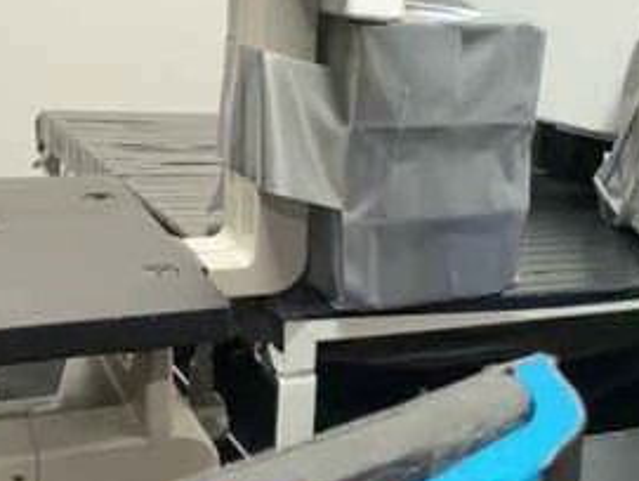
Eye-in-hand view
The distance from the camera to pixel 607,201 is 0.565 m.
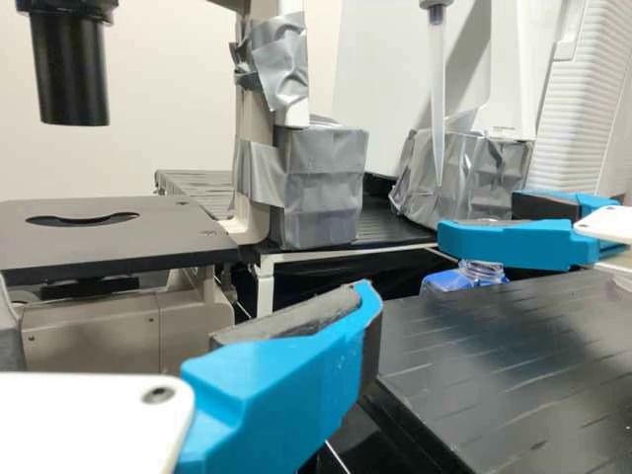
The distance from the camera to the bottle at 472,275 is 0.384 m.
